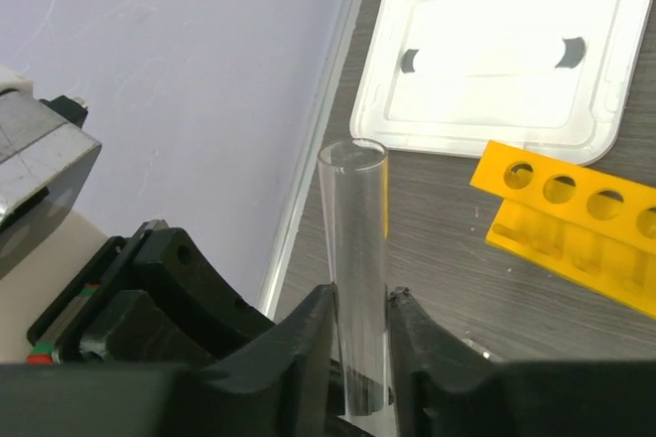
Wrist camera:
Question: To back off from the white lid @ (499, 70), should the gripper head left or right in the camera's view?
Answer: left

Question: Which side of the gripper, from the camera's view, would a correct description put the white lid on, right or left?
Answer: right

